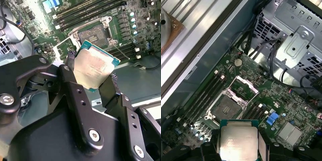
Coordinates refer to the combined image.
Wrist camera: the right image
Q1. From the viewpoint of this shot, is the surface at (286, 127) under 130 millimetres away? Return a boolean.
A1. false

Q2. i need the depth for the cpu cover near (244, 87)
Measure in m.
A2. 0.341

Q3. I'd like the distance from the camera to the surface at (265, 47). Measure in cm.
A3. 36.8

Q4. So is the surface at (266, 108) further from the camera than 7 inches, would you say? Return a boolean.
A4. true

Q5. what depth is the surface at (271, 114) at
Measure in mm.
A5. 333

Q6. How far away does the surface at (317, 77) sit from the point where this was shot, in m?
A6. 0.337

